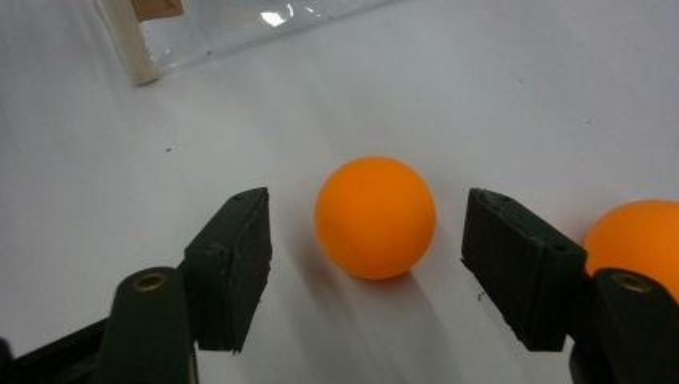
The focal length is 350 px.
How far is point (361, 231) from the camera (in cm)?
10.0
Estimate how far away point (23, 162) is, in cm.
13.5
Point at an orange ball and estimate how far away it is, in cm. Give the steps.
Pixel: (375, 210)
Opposite edges: (314, 217), (434, 217)
Size in the image = 434 − 314 = 120 px
True size ≈ 3.7 cm
Depth = focal length × true size ÷ size in the image = 350 × 3.7 ÷ 120 = 10.8 cm
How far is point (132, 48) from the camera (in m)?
0.14
